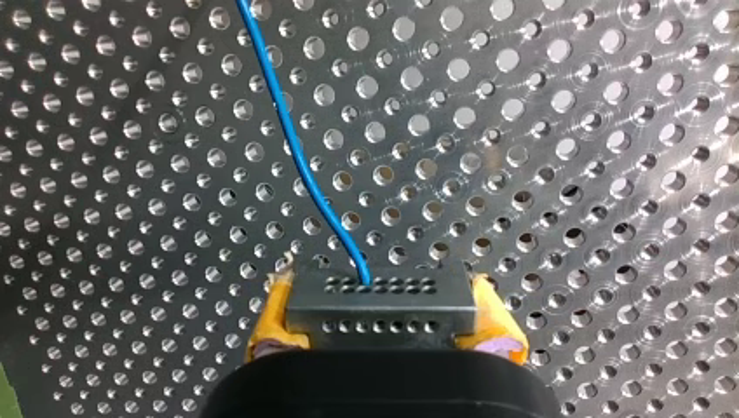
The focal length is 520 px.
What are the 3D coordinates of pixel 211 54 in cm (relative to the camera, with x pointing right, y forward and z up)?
(-7.3, 23.9, 7.7)

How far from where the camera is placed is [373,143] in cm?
23.8

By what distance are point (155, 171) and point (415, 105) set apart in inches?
5.30

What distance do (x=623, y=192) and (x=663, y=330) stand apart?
0.069 m

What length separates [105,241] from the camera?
28.4 centimetres

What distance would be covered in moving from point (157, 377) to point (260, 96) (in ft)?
0.588

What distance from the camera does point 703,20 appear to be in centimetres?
19.8

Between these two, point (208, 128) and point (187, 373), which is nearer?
point (208, 128)

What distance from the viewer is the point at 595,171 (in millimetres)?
225

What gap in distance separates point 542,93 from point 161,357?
25.1cm

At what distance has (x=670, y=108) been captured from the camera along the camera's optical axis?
0.688ft

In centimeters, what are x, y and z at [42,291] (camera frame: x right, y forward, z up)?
(-19.0, 30.5, -3.9)

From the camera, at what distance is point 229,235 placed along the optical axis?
26.8cm

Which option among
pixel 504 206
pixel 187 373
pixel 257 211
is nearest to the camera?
pixel 504 206

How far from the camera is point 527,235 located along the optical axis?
24.2 cm

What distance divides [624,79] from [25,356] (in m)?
0.363

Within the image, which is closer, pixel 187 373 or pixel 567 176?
pixel 567 176

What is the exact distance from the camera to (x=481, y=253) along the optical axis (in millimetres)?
247

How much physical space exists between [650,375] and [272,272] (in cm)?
19.0

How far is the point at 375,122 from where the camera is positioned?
0.769 ft

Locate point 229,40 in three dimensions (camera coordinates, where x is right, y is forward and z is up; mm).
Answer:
(-64, 235, 82)

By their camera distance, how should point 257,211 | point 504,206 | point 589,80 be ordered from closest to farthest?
point 589,80, point 504,206, point 257,211

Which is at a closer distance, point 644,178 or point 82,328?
point 644,178
